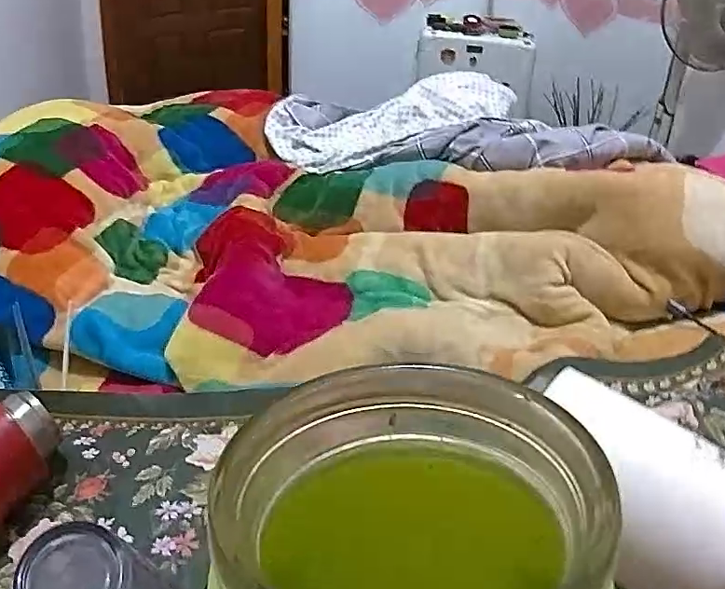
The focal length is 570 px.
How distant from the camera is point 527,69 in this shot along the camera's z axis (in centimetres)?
168.2

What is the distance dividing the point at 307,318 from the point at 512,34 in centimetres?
150.3

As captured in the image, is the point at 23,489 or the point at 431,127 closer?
the point at 23,489

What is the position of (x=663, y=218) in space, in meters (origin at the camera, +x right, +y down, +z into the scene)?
(0.343, -0.101, 0.597)

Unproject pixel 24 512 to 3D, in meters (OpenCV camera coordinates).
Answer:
(-0.215, 0.123, 0.295)

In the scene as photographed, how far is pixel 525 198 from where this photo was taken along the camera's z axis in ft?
2.281

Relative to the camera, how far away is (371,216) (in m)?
0.745

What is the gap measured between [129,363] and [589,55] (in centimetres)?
202.8

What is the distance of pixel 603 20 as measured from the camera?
1861 millimetres

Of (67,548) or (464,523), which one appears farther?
(67,548)

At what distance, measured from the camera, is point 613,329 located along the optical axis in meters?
0.577

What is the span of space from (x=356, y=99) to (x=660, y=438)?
6.651 feet

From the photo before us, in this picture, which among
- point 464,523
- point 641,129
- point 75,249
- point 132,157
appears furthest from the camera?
point 641,129

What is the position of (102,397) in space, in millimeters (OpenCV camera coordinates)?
(-240, 85, 484)

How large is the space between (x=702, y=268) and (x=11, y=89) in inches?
90.66

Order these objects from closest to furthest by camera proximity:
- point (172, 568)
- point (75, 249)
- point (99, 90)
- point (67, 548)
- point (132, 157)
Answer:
point (67, 548)
point (172, 568)
point (75, 249)
point (132, 157)
point (99, 90)

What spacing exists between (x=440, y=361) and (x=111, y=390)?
331 mm

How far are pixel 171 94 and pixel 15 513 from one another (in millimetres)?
2691

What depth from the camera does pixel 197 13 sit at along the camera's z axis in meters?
2.412

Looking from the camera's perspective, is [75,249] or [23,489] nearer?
[23,489]

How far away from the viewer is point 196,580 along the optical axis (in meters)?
0.261

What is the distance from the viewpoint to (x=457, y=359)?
0.532 m

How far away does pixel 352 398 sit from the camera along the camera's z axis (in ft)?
0.298
